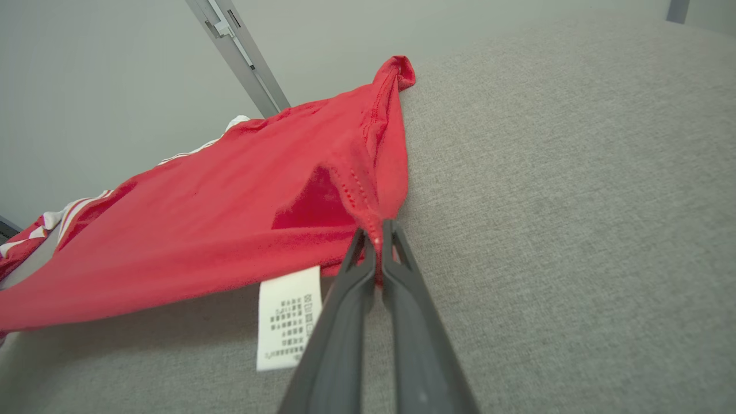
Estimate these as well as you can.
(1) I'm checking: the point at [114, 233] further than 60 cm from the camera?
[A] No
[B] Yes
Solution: A
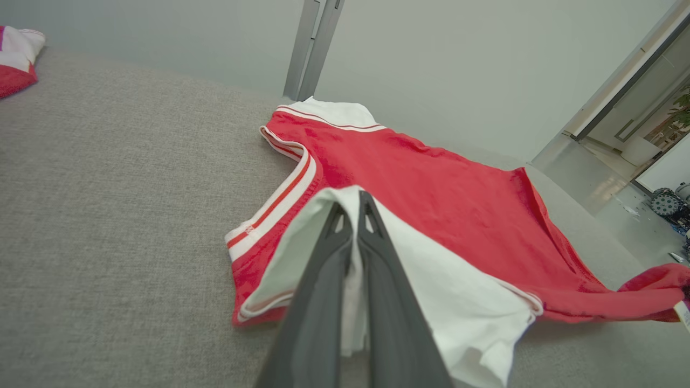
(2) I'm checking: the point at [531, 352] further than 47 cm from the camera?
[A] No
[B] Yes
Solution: A
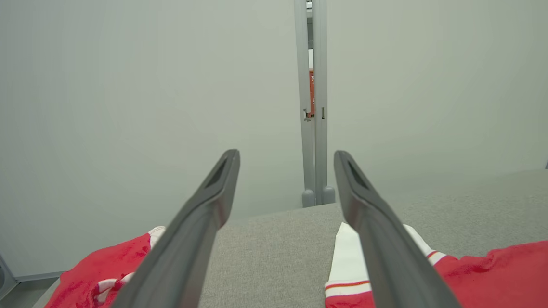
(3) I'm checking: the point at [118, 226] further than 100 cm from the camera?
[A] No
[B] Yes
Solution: A
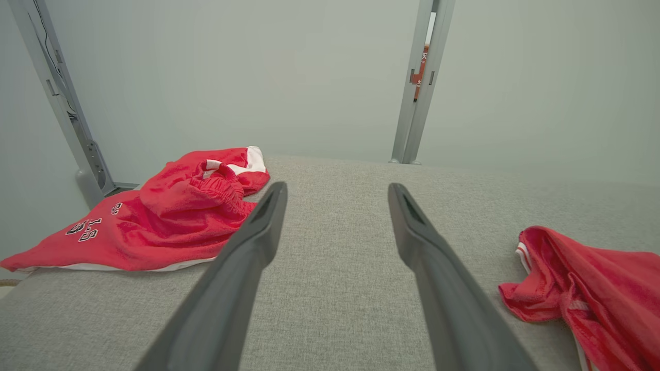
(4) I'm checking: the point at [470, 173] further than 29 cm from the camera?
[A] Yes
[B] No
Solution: A
